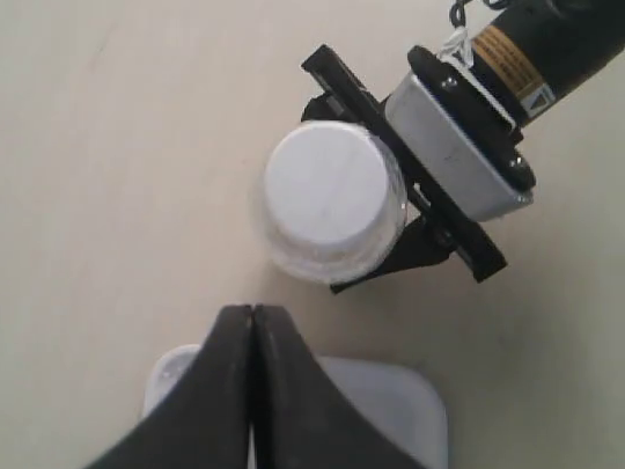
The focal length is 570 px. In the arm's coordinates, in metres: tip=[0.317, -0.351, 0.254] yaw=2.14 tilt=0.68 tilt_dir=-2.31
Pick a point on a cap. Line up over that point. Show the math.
Cap: at (330, 193)
Spot straight below the gripper: (338, 362)
Offset right in the picture ≈ 0.012 m
Offset up in the picture ≈ 0.050 m
Picture right, in the arm's axes = (cos(yaw), sin(yaw)) = (cos(2.14), sin(2.14)) = (-0.539, 0.842)
Picture up, in the arm's axes = (-sin(yaw), cos(yaw)) = (-0.842, -0.539)
Move = offset right × picture right + offset up × picture up = 0.012 × (-0.539, 0.842) + 0.050 × (-0.842, -0.539) = (-0.049, -0.017) m
Target = tip + move = (0.317, -0.351) + (-0.049, -0.017) = (0.268, -0.368) m
Length of the move = √((-0.049)² + (-0.017)²) = 0.052 m
Lined up to begin with (within 0.02 m)? 0.052 ≥ 0.02, so no
